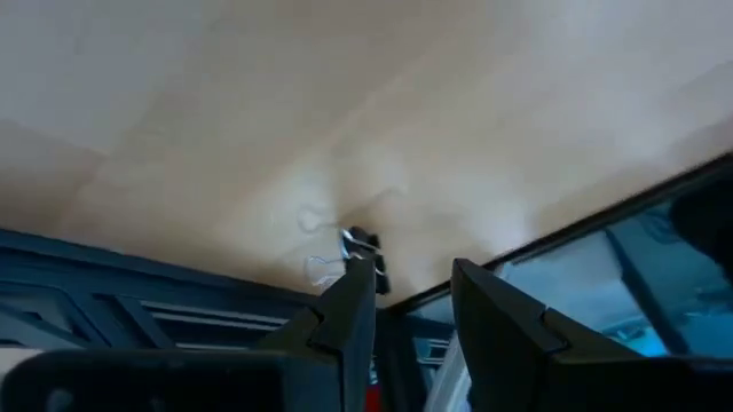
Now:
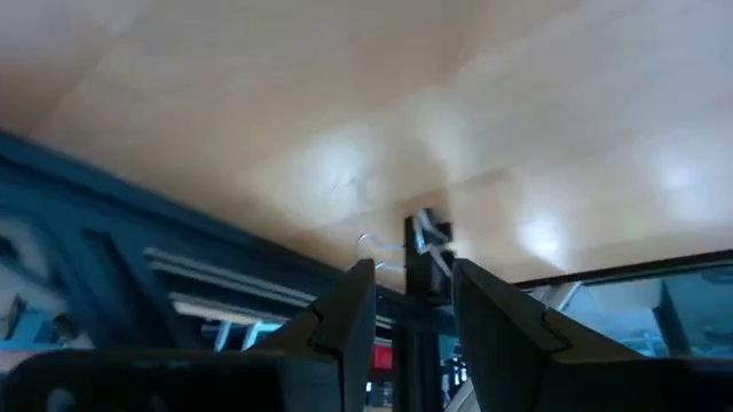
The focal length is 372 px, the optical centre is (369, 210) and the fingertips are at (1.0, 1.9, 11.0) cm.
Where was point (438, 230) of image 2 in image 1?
[366, 243]
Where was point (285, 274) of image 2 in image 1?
[256, 303]
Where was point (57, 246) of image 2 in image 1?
[78, 310]
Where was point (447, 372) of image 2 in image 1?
[425, 369]
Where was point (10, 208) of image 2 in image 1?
[38, 287]
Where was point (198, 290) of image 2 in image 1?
[192, 332]
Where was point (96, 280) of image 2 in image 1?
[113, 333]
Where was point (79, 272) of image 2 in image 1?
[99, 329]
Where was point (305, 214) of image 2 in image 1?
[263, 251]
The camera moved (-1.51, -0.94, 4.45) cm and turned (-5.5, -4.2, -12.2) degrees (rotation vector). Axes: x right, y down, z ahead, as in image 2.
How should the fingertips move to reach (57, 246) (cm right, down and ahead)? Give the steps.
Match in image 1: (78, 310)
Lens distortion: small
Without the rotation = (78, 310) rotated by (5.5, 4.2, 12.2) degrees = (113, 212)
Parallax in x = 113 − 57 = 56 px
Pixels from centre = 113 − 369 = -256 px
Depth = (focal length × move right − pixels from centre × move ahead) ÷ parallax = (372 × (-1.51) − (-256) × 4.45) ÷ 56 = (-561.72 − (-1139.2)) ÷ 56 = 577.48 ÷ 56 = 10.3 cm
Right of the camera ≈ -8.8 cm
Down from the camera ≈ 1.0 cm
From the fingertips = (right, down, depth) − fingertips = (-8.8, 1.0, 10.3) − (1.0, 1.9, 11.0) = (-9.8, -0.9, -0.7) cm
Between the fingers? no
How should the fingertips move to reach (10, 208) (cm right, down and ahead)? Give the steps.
Match in image 1: (38, 287)
Lens distortion: small
Without the rotation = (38, 287) rotated by (5.5, 4.2, 12.2) degrees = (81, 183)
Parallax in x = 81 − 10 = 71 px
Pixels from centre = 81 − 369 = -288 px
Depth = (focal length × move right − pixels from centre × move ahead) ÷ parallax = (372 × (-1.51) − (-288) × 4.45) ÷ 71 = (-561.72 − (-1281.6)) ÷ 71 = 719.88 ÷ 71 = 10.1 cm
Right of the camera ≈ -9.9 cm
Down from the camera ≈ 0.0 cm
From the fingertips = (right, down, depth) − fingertips = (-9.9, 0.0, 10.1) − (1.0, 1.9, 11.0) = (-10.9, -1.9, -0.9) cm
Between the fingers? no
